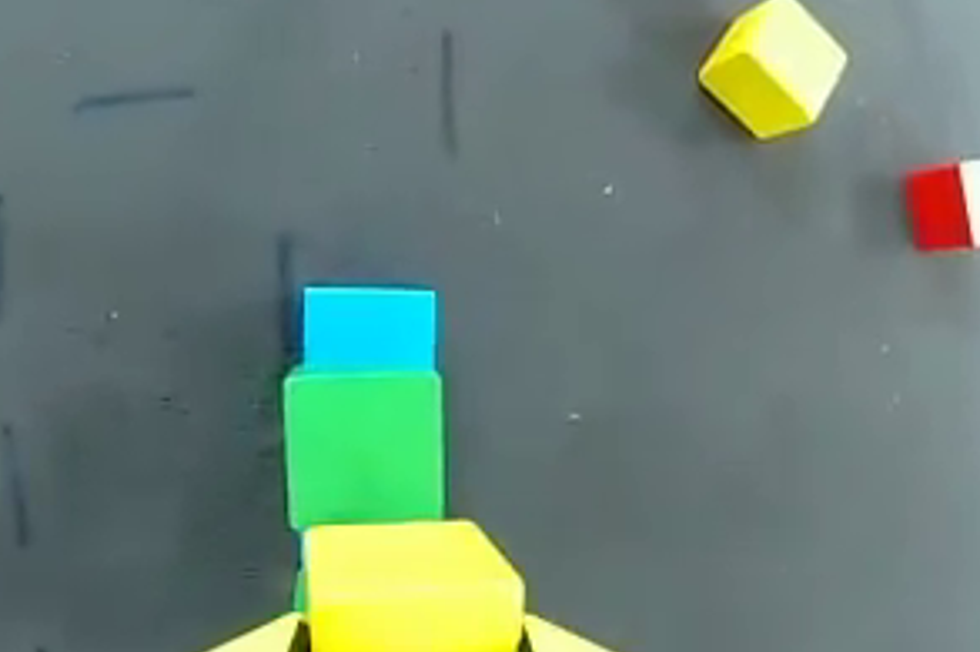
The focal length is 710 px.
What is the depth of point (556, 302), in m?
0.196
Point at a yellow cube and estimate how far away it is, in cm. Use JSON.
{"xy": [419, 603], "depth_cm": 9.5}
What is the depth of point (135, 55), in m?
0.178
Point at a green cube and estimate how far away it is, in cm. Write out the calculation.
Pixel: (366, 429)
Edges: (285, 449), (443, 449)
Apparent size = 443 - 285 = 158 px
Real size: about 3.0 cm
Depth = focal length * real size / apparent size = 710 * 3.0 / 158 = 13.5 cm
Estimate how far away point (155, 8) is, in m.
0.177
